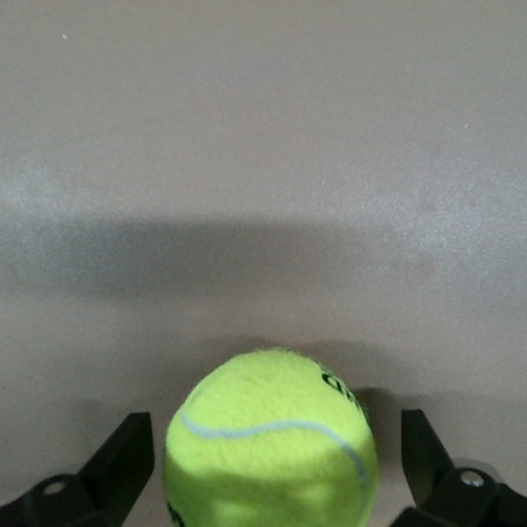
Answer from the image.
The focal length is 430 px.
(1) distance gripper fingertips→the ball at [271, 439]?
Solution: roughly 51 millimetres
